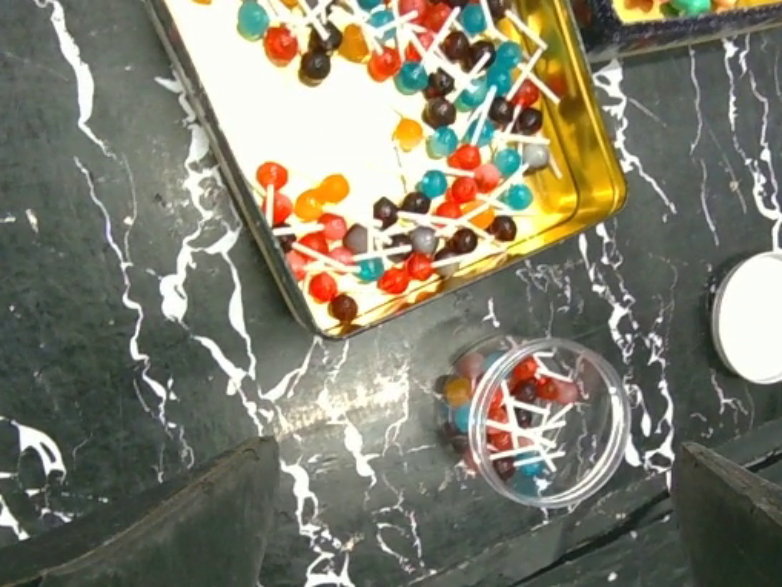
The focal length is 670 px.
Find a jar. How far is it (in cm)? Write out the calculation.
Position in the image: (541, 441)
Edges: (443, 417), (629, 427)
Span in the image = sqrt((629 - 443)^2 + (427 - 417)^2) = 186 px
Physical span: about 9.9 cm
Distance = focal length * physical span / span in the image = 670 * 9.9 / 186 = 35.7 cm
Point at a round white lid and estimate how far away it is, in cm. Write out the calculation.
Position in the image: (768, 300)
Edges: (765, 254), (765, 383)
Span in the image = 383 - 254 = 129 px
Physical span: about 8.5 cm
Distance = focal length * physical span / span in the image = 670 * 8.5 / 129 = 44.1 cm
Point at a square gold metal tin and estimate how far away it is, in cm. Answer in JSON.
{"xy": [583, 195], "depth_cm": 36.5}
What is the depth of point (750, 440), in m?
0.455
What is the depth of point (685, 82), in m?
0.395
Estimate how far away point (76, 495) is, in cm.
30.2
